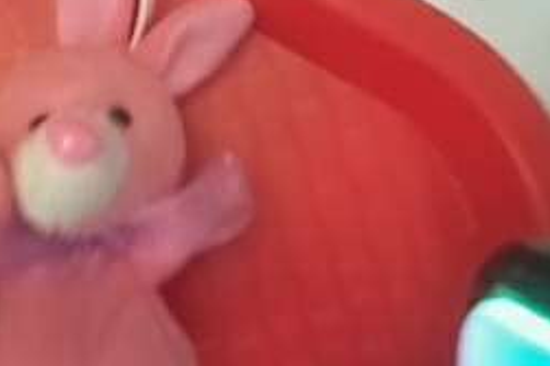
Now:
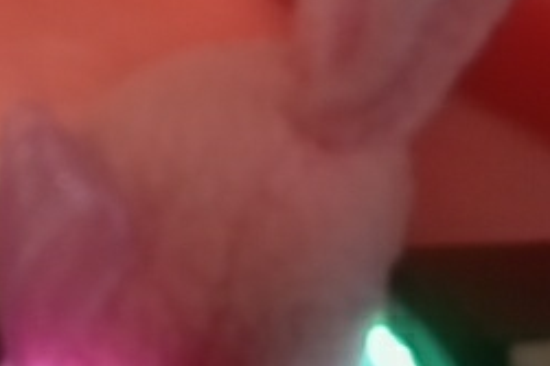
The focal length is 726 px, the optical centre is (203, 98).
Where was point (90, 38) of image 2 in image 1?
out of view
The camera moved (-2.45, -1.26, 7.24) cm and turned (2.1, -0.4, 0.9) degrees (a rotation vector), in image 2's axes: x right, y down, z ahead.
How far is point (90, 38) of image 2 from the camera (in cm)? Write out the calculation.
Match in image 1: out of view, so can't triangulate
Depth by eye ~ 8.7 cm
